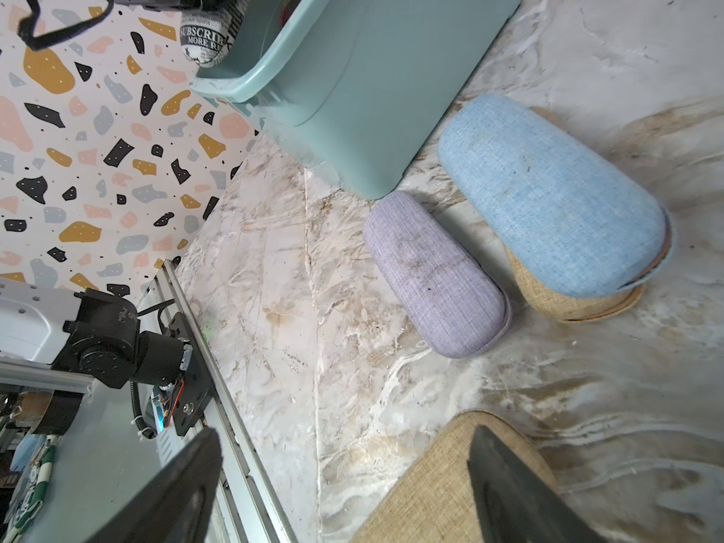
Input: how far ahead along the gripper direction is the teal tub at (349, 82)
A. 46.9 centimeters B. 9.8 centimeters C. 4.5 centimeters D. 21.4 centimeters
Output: D
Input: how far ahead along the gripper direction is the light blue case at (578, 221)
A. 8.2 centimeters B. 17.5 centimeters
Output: A
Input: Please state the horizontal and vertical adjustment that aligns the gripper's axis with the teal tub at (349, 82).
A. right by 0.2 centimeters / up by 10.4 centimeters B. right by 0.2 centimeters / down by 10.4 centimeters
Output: A
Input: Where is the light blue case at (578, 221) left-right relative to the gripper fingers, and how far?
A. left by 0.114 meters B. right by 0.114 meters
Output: B
